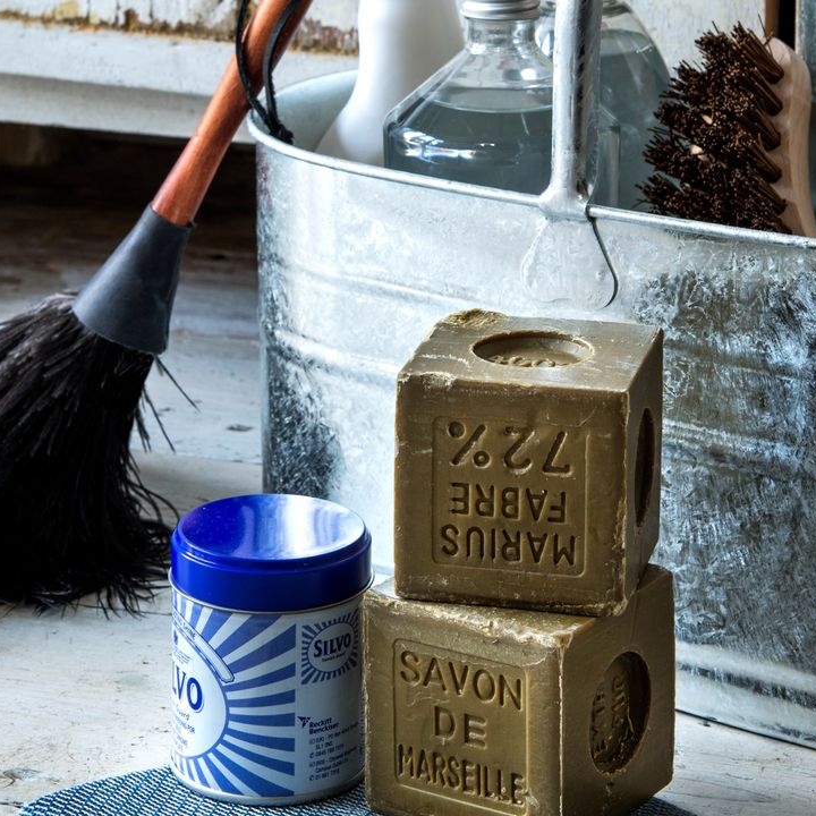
**Question:** Is the width of the scrub brush above 40 mm? True or false?
**Answer:** true

**Question:** 100 mm: is the metal polish tin wider than that? True or false?
**Answer:** false

**Question:** If you measured the metal polish tin with a tape, what would you get along its longest side? Use mm. No need to be exact. Digits only.
**Answer:** 105

**Question:** Depth reading at the metal polish tin? Use mm. No need to be exact. Digits only.
**Answer:** 873

**Question:** Depth of the scrub brush from the viewer? Use mm. No need to be exact. Digits only.
**Answer:** 932

